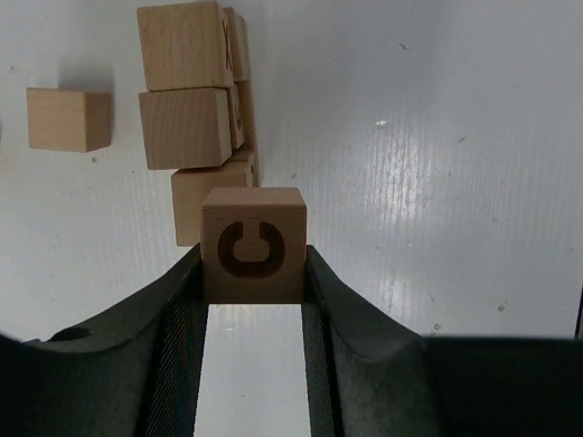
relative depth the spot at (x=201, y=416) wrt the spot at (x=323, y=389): 8.1 inches.
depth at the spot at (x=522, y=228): 9.9 inches.
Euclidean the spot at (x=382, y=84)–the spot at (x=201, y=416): 9.2 inches.
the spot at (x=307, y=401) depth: 11.2 inches.
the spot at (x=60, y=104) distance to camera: 8.0 inches.
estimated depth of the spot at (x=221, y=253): 5.1 inches.
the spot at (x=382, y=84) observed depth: 9.0 inches.
